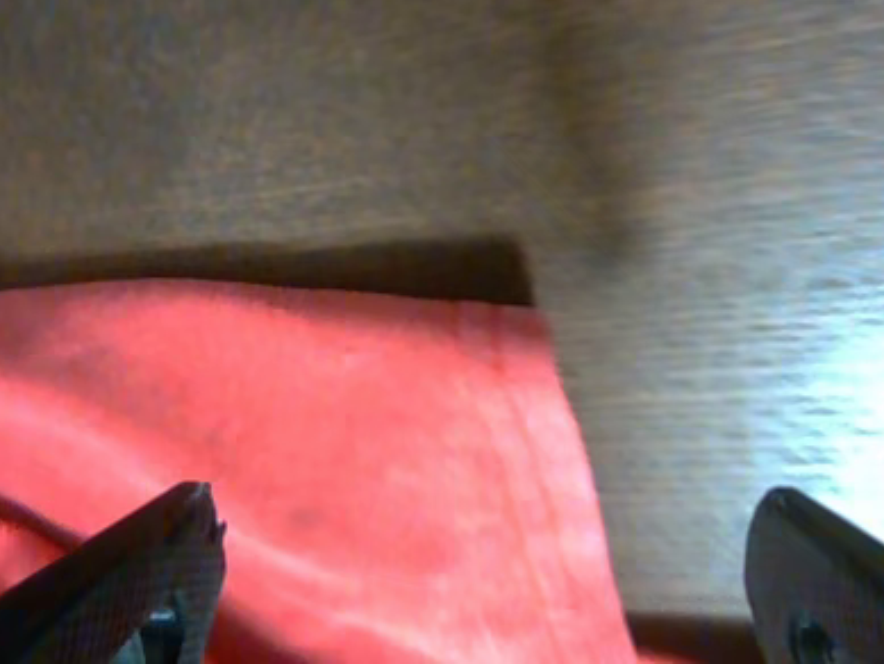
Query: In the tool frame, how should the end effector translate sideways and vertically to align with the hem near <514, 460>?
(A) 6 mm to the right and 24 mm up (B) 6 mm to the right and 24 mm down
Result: B
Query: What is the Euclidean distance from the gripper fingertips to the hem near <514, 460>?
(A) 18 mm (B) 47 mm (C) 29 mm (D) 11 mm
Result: B
